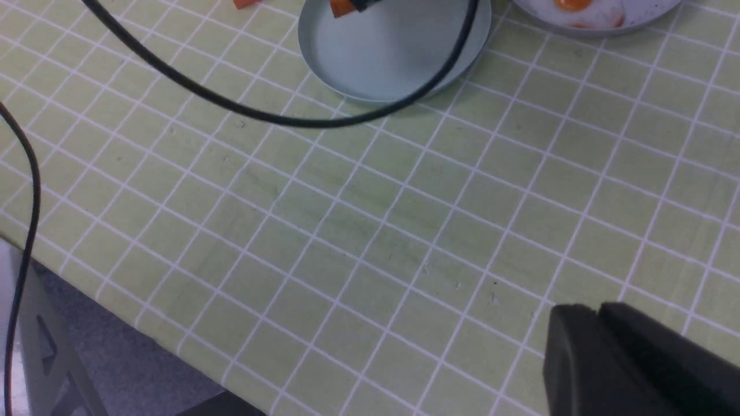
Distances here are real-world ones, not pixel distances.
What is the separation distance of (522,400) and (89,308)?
1.216m

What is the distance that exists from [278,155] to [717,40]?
16.10 inches

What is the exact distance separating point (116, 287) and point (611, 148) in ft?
1.461

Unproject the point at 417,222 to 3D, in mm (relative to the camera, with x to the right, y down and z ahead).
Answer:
(31, 4, 446)

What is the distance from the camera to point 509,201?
0.441 meters

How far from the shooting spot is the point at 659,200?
0.421 meters

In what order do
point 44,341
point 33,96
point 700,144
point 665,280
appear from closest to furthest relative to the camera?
point 665,280 < point 700,144 < point 44,341 < point 33,96

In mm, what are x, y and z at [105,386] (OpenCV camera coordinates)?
(-630, 386, 1204)

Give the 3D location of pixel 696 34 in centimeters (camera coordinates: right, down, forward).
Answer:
(28.3, -16.5, 47.3)

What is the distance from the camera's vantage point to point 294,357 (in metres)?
0.418

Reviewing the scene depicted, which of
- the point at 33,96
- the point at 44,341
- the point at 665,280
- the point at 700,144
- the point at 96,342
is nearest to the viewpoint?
the point at 665,280

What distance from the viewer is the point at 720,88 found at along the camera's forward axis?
449 millimetres

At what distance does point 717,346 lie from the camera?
37.5cm

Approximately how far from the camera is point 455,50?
0.493m

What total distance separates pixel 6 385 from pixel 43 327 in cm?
8.1

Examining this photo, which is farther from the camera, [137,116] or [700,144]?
[137,116]

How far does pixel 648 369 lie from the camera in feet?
0.287

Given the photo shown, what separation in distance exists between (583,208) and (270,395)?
0.291m

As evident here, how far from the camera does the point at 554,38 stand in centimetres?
49.5

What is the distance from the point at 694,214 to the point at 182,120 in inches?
18.38

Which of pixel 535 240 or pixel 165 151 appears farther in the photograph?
pixel 165 151

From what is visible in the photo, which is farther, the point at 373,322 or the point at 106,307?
the point at 106,307

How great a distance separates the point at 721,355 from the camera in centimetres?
37.2
